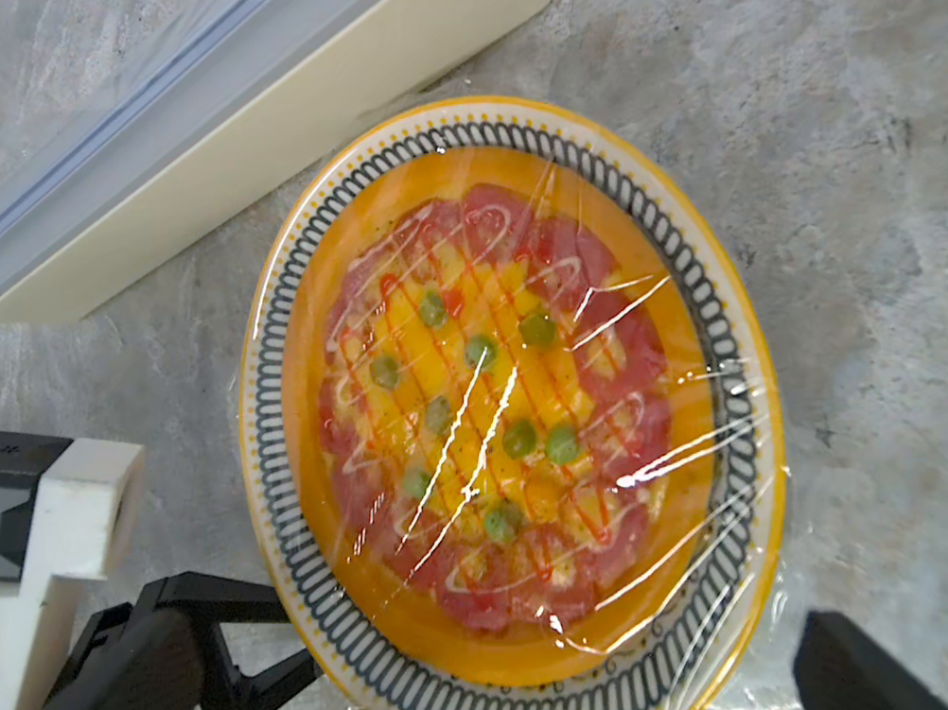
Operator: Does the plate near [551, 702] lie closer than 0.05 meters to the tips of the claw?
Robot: no
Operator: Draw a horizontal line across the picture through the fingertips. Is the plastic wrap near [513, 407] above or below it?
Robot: The plastic wrap near [513, 407] appears above the fingertips in the picture.
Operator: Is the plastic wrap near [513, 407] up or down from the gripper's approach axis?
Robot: In the gripper frame, pointing straight at the plastic wrap near [513, 407] requires the gripper to move down.
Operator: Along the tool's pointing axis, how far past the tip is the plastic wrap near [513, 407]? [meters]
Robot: The gripper's remaining advance to be level with the plastic wrap near [513, 407] is 0.107 meters.
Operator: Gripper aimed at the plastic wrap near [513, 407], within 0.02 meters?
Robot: no
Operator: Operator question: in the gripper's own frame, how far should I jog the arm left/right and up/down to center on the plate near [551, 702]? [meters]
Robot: The in-plane displacement from the gripper axis to the plate near [551, 702] amounts to 0.012 meters right and 0.104 meters down.
